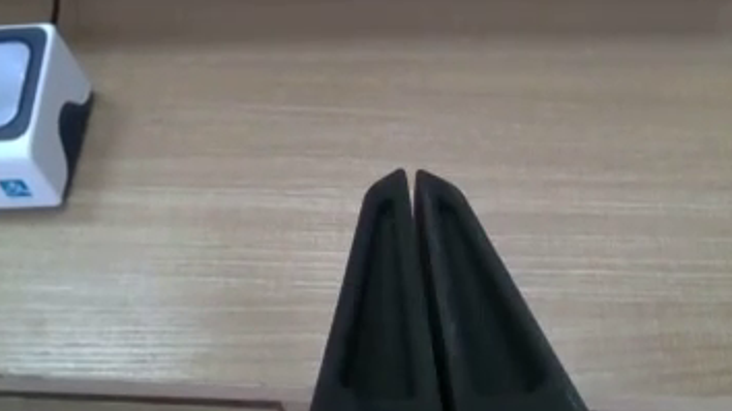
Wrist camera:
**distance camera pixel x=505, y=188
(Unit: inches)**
Approximately 17.8 inches.

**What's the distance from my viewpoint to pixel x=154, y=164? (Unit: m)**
Approximately 0.475 metres.

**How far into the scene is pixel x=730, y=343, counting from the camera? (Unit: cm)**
Approximately 39.4 centimetres.

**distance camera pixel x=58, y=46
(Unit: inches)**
Approximately 18.3 inches.

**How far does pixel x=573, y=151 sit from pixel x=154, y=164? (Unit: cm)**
Approximately 29.1 centimetres.

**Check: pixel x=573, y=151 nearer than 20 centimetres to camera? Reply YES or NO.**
NO.

